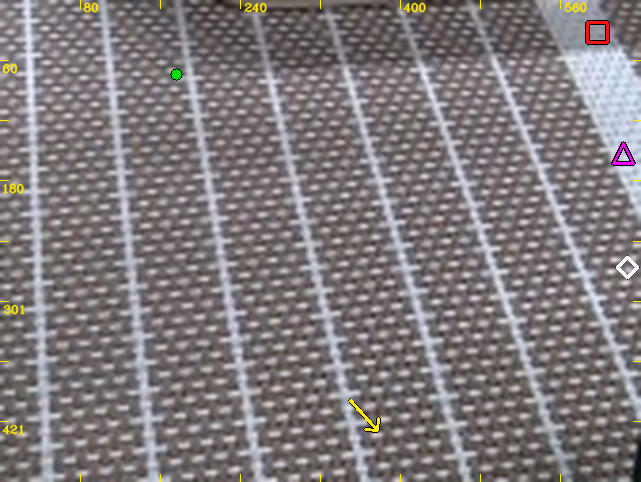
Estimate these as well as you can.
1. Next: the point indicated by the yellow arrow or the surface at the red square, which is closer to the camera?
the point indicated by the yellow arrow
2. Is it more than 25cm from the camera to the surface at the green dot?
no
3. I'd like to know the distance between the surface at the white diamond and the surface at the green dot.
7.5cm
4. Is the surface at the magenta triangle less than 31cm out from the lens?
yes
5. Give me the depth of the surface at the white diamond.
12.4cm
